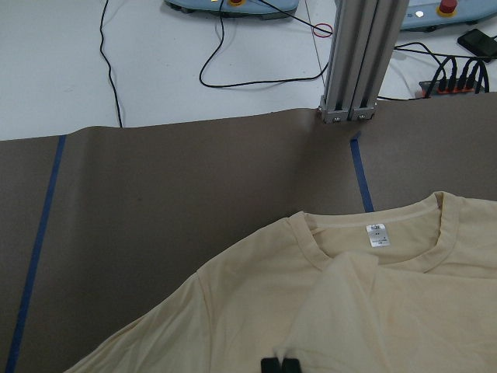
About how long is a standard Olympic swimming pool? 50 metres
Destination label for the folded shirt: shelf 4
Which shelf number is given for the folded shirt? Shelf 4
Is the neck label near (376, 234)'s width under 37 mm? Yep
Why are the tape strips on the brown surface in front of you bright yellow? The tape strips on the brown surface are blue, not yellow.
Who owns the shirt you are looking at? I can't tell from the photo
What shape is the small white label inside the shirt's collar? Roughly rectangular
